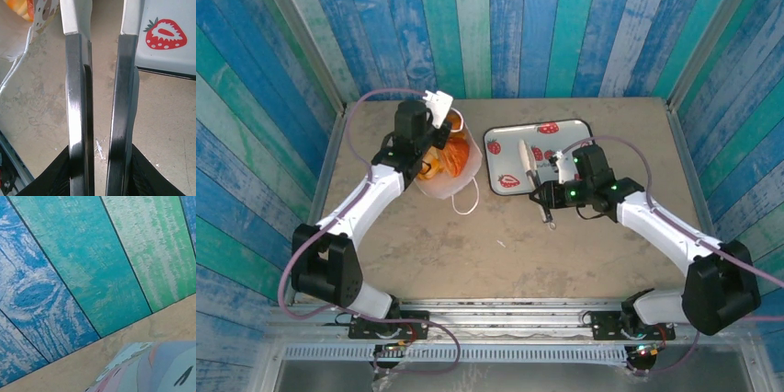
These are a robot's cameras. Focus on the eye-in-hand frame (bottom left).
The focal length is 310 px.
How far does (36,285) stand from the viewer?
443 millimetres

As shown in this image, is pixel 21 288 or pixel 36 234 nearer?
pixel 36 234

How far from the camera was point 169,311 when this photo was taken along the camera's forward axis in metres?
0.472

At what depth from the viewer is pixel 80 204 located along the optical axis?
1.286 ft

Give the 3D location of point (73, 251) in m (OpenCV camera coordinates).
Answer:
(-0.031, -0.055, 0.424)

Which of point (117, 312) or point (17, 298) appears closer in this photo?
point (17, 298)

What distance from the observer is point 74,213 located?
39.7 cm

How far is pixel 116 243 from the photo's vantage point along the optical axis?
0.428 metres

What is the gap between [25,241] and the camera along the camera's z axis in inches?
16.04

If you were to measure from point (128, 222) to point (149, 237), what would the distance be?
38 mm

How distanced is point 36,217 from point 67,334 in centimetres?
18.9

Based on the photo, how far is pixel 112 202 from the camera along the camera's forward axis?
396 mm

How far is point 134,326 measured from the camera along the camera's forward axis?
0.481 m

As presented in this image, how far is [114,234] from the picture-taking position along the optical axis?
421mm

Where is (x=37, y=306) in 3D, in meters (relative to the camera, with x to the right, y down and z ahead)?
(-0.084, 0.019, 0.462)

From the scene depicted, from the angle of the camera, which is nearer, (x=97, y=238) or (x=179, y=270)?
(x=97, y=238)

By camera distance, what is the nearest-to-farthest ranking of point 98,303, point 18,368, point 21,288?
point 21,288 → point 98,303 → point 18,368

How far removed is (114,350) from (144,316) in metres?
0.082

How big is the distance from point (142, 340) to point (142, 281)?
90mm

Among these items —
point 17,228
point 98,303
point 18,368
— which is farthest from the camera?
point 18,368

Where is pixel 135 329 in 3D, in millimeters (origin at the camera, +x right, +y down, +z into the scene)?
(58, 55, 476)

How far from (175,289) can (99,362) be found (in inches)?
6.53

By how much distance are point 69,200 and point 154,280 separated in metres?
0.170
